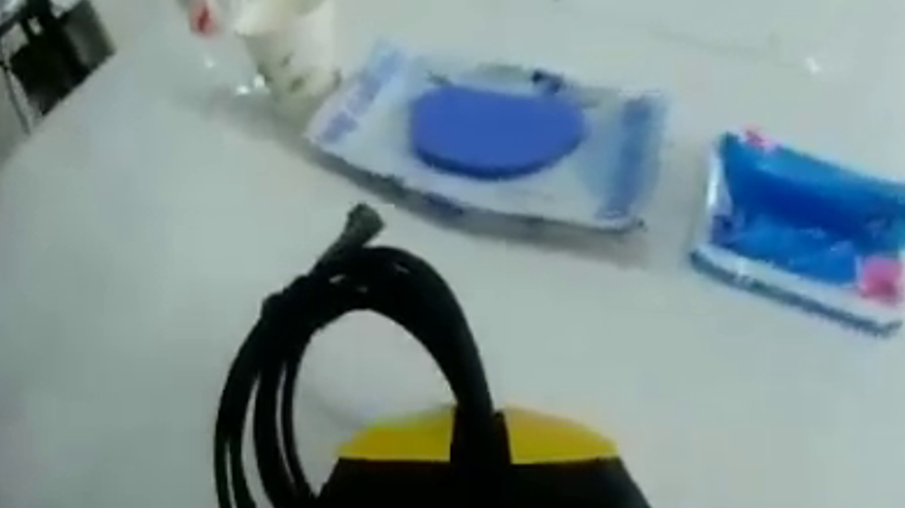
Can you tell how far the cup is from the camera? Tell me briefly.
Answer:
28.4 cm, roughly.
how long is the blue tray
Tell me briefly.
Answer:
I'd put the blue tray at 10.4 cm.
